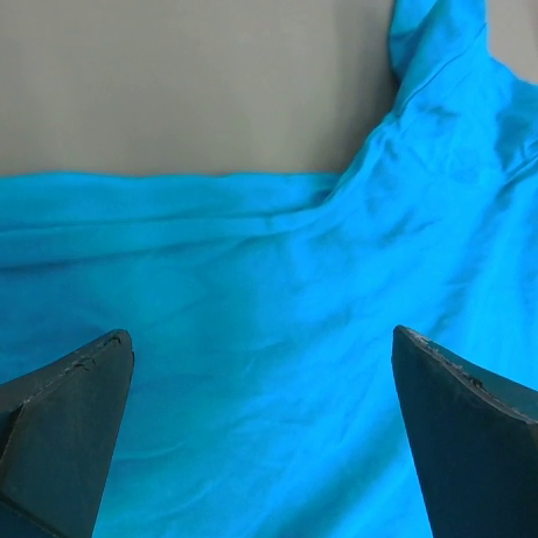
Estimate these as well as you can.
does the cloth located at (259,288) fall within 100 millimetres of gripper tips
Yes
